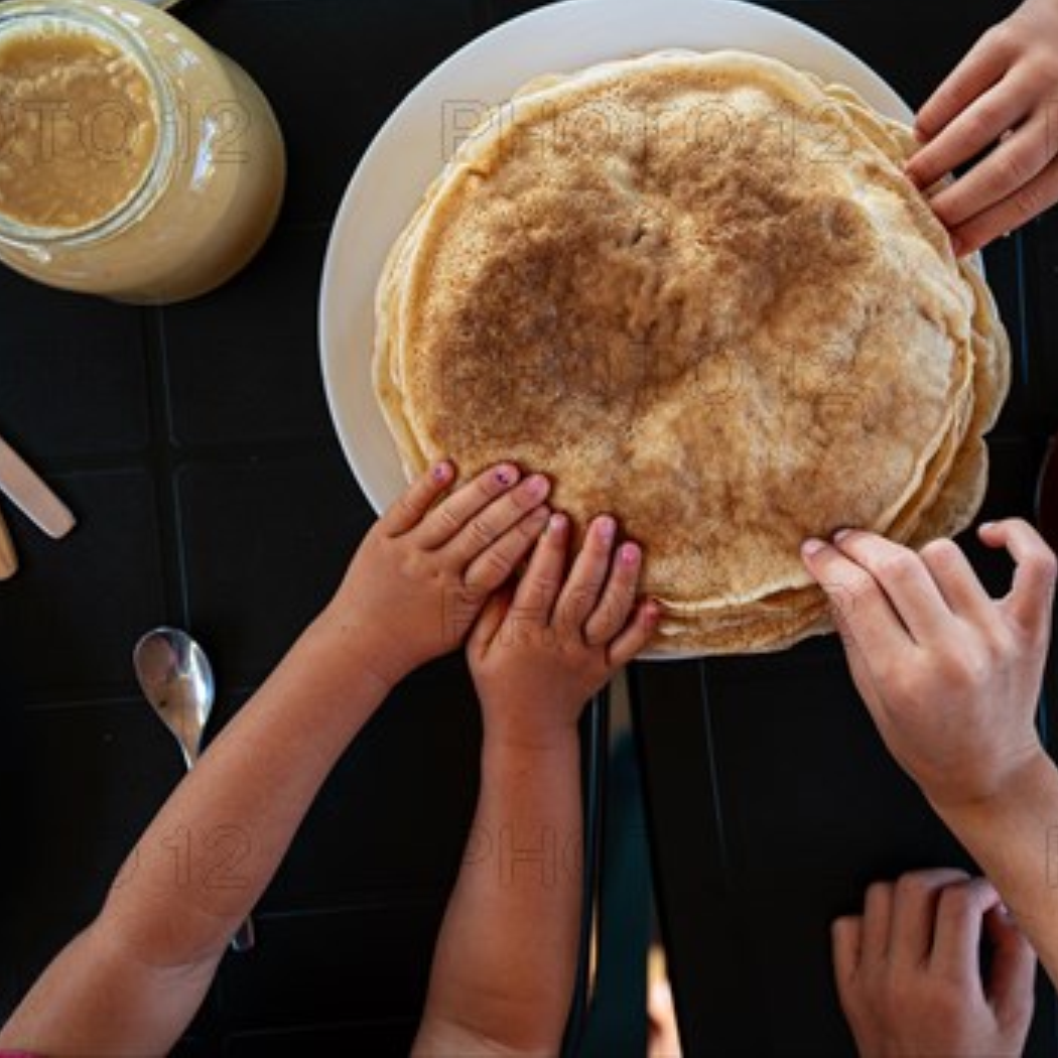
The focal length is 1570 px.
The depth at the crepe at (696, 331) is 0.57 m.
The depth at the metal spoon at (182, 705) is 0.67 m.
The depth at the white ceramic plate at (467, 107) is 0.62 m.
The depth at point (376, 878) is 0.69 m.
The depth at point (820, 343) is 0.57 m.
The depth at point (1038, 890) is 0.61 m.
The crepe at (696, 331) and the metal spoon at (182, 705) are 0.29 m apart.
